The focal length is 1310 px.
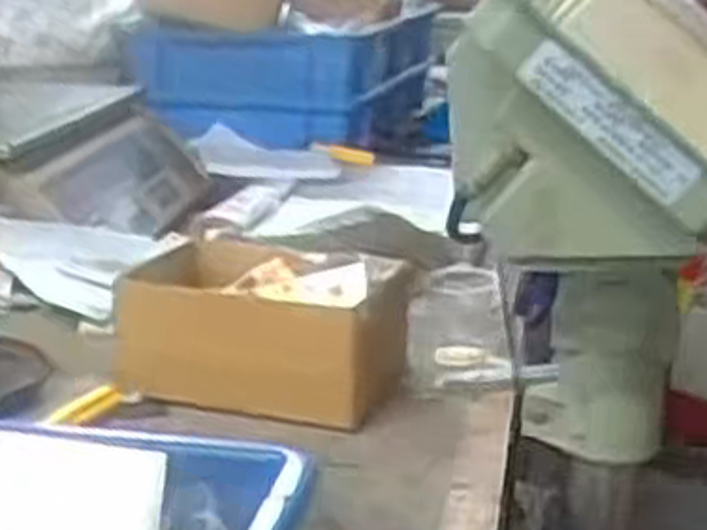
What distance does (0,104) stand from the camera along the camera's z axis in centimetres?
121.8

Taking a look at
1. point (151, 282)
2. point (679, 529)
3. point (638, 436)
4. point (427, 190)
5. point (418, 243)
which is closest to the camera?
point (638, 436)

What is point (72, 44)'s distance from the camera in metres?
1.33

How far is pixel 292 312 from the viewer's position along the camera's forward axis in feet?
2.26

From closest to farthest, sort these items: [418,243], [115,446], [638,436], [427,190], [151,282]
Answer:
[115,446]
[638,436]
[151,282]
[418,243]
[427,190]

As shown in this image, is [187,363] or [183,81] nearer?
[187,363]

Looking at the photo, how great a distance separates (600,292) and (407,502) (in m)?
0.14

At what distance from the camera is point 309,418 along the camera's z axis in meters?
0.71

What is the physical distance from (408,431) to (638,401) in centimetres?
13.9

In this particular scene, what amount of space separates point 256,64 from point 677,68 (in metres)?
0.88

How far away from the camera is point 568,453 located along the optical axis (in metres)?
0.66

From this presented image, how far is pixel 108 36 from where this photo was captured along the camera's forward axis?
51.88 inches

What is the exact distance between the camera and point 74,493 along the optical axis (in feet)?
1.61

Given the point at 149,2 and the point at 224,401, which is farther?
the point at 149,2

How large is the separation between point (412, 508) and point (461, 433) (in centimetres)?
9.5

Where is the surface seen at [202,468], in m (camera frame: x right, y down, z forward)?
(-0.059, 0.079, 0.503)

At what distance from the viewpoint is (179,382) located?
2.386 ft

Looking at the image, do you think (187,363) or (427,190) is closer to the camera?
(187,363)

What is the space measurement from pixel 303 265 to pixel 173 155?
0.44m

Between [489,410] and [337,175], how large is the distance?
531mm

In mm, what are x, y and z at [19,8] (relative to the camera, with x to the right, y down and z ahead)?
(-340, -262, 1313)

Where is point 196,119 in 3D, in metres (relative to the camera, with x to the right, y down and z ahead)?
(-0.169, -0.157, 1.399)

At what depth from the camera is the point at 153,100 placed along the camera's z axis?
1391mm
